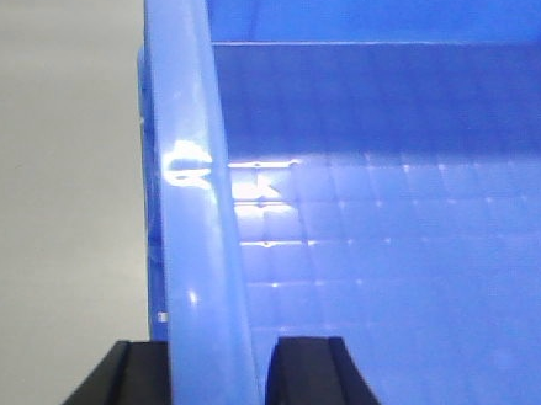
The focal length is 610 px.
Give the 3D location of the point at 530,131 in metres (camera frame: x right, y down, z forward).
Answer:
(0.152, -0.042, 0.376)

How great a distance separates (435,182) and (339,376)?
10.28 inches

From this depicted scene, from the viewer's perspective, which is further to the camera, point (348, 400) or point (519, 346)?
point (519, 346)

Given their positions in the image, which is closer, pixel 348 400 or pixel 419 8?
pixel 348 400

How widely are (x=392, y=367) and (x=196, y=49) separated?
0.18 meters

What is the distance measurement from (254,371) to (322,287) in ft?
0.63

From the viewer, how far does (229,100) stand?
0.35 meters

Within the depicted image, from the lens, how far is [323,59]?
1.235ft

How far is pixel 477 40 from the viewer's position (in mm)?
404

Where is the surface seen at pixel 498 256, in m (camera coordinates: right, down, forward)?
(0.116, 0.028, 0.324)

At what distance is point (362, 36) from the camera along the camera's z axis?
38.2 centimetres

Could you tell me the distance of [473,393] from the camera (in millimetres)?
279

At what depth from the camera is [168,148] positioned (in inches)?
5.63

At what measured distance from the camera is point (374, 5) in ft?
1.18

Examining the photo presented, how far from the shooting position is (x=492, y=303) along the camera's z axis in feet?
1.00

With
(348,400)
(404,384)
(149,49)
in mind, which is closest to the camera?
(348,400)

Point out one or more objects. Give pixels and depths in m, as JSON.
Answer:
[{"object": "blue bin", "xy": [428, 303], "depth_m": 0.296}]
